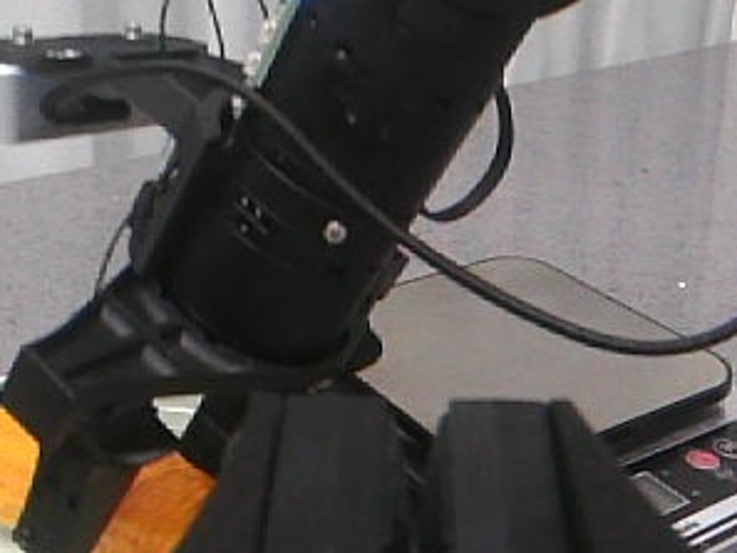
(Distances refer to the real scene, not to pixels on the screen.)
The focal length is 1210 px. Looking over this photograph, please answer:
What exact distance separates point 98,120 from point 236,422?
0.101m

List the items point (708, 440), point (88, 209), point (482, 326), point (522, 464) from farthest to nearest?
point (88, 209) > point (482, 326) > point (708, 440) > point (522, 464)

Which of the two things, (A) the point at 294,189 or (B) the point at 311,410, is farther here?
(A) the point at 294,189

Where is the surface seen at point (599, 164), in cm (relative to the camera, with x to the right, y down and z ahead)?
(15.7, -7.6, 81.8)

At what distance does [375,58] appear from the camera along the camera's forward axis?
302 mm

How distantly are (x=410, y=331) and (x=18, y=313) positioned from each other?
209mm

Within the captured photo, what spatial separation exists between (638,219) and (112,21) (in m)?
0.358

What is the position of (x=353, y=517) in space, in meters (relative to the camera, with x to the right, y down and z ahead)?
(-0.001, 0.018, 0.095)

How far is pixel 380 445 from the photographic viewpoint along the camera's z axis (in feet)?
0.344

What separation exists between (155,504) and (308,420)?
0.284 m

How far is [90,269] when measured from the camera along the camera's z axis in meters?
0.649

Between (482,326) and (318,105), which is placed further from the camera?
(482,326)

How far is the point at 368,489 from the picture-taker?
99mm

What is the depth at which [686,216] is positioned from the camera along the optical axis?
73.0cm

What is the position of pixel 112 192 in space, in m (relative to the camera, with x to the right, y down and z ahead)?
(-0.158, -0.052, 0.757)

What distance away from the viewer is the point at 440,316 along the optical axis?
515 mm

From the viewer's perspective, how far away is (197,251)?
328 millimetres

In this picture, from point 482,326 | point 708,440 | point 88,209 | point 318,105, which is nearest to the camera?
point 318,105

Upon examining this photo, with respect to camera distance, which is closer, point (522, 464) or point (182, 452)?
point (522, 464)

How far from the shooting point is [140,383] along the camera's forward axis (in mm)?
326

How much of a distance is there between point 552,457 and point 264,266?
220 millimetres

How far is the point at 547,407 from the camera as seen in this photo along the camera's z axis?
11.5cm

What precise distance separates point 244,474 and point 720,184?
727mm
